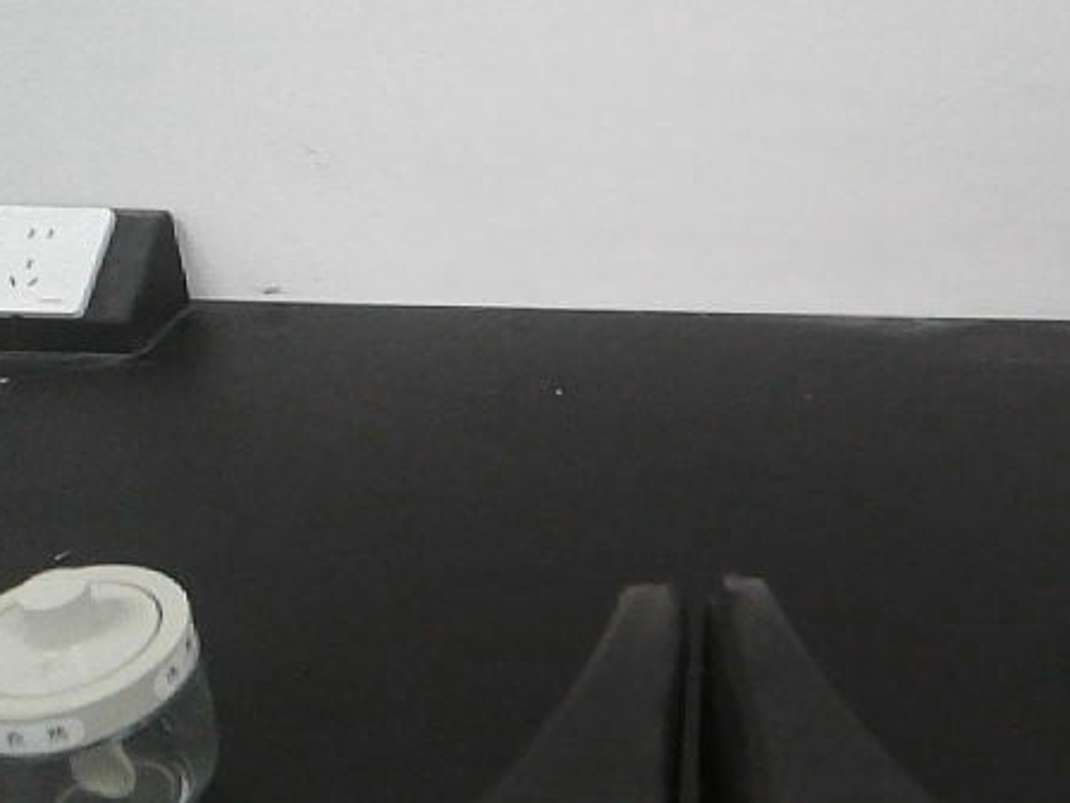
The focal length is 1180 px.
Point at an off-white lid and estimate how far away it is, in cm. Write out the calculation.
Position in the image: (68, 658)
Edge pixels: (38, 575), (94, 742)
Apparent size = sqrt((94 - 38)^2 + (742 - 575)^2) = 176 px
Physical size: about 6.1 cm
Distance = focal length * physical size / apparent size = 1180 * 6.1 / 176 = 40.9 cm
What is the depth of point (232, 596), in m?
0.559
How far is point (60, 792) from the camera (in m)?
0.397
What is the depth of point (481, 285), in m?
0.852
